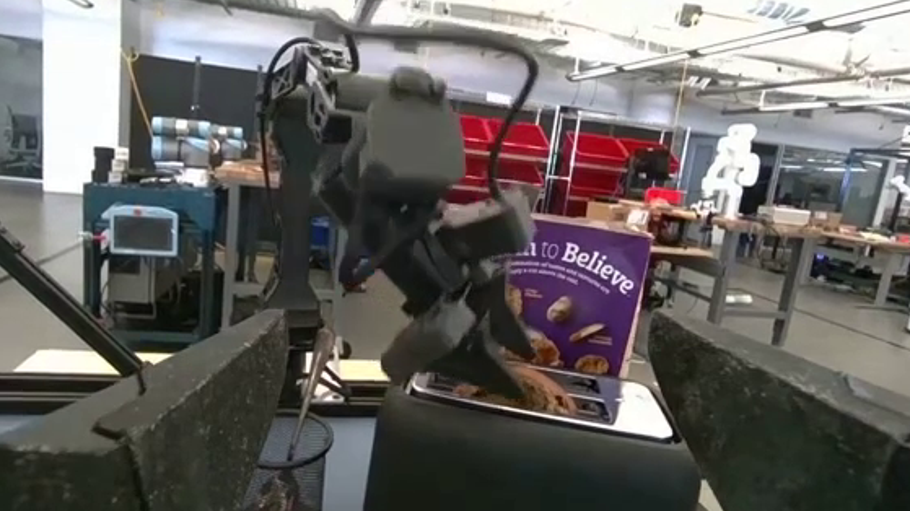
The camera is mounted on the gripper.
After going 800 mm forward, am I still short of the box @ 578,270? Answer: no
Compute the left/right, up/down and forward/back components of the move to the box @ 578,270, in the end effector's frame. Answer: 5.6 in right; 5.8 in down; 14.1 in forward
